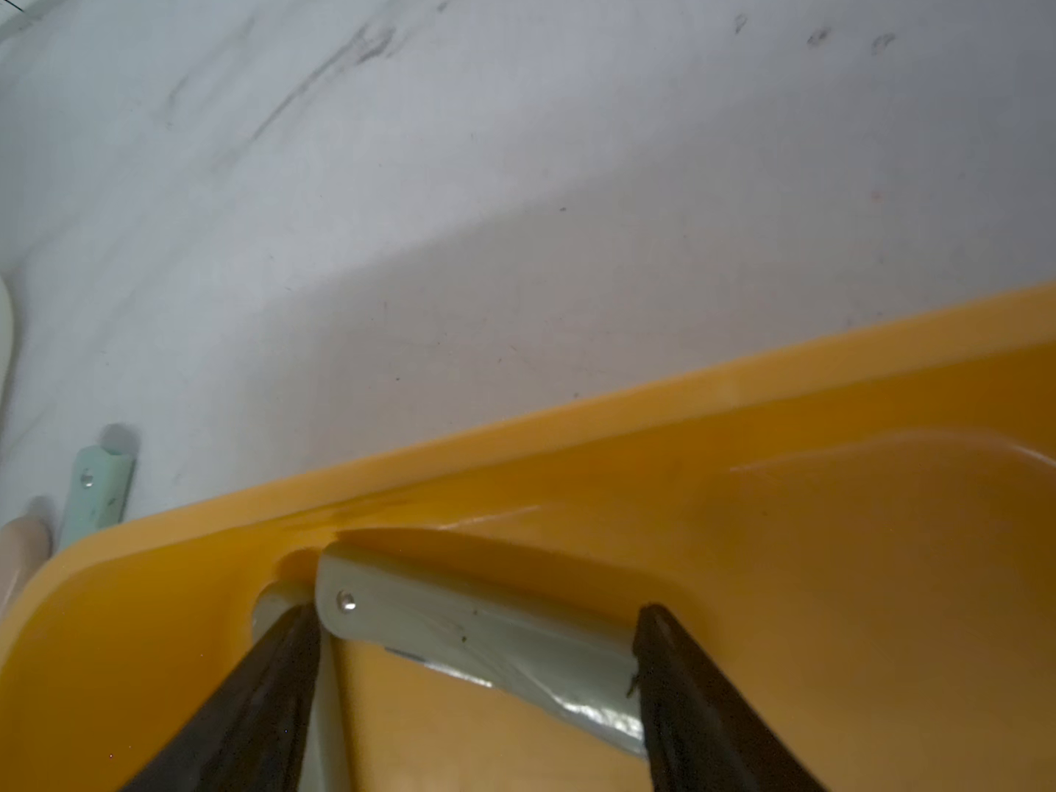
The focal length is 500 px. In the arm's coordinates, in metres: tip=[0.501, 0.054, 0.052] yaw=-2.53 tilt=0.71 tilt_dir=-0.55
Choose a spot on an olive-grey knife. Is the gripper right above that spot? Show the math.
Olive-grey knife: at (461, 634)
Where the gripper would land: (494, 617)
Gap right in the image ≈ -0.007 m
Gap up in the image ≈ -0.003 m
Image right, in the arm's axes = (cos(yaw), sin(yaw)) = (cos(-2.53), sin(-2.53)) = (-0.819, -0.574)
Image up, in the arm's axes = (-sin(yaw), cos(yaw)) = (0.574, -0.819)
Move = gap right × image right + gap up × image up = -0.007 × (-0.819, -0.574) + (-0.003) × (0.574, -0.819) = (0.004, 0.006) m
New position = tip + move = (0.501, 0.054) + (0.004, 0.006) = (0.505, 0.060) m
Length of the move = √(0.004² + 0.006²) = 0.007 m
Lined up (within 0.02 m)? 0.007 < 0.02, so yes
